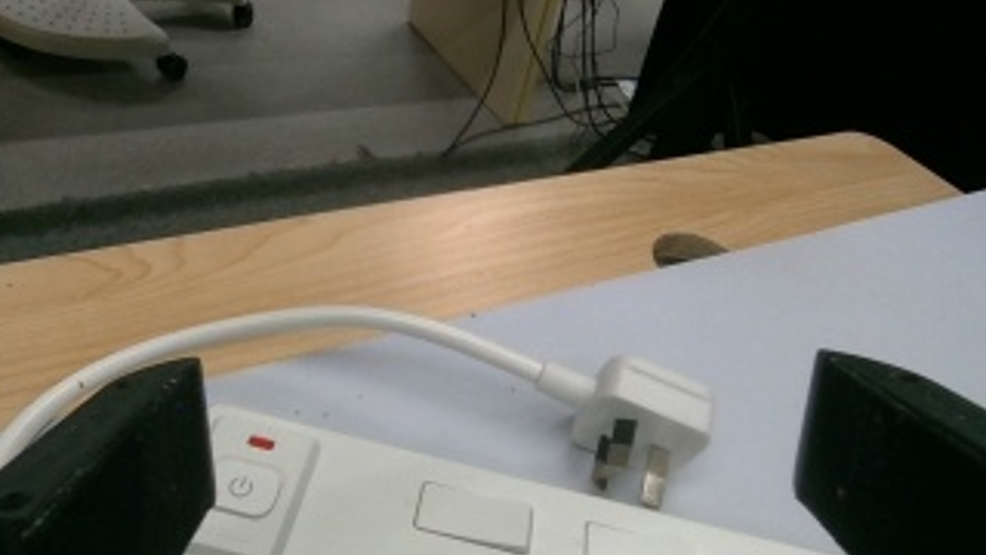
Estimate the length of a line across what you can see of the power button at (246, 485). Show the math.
Actual size ≈ 1.4 cm
Opposite edges: (246, 460), (246, 516)
Apparent size = 516 - 460 = 56 px
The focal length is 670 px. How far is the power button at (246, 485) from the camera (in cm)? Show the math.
Distance from the camera = focal length × actual size / apparent size = 670 × 1.4 / 56 = 16.7 cm
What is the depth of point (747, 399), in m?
0.252
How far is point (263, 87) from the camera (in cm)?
159.9
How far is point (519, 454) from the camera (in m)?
0.218
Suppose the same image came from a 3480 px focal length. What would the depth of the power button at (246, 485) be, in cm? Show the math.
Distance from the camera = focal length × actual size / apparent size = 3480 × 1.4 / 56 = 87.0 cm
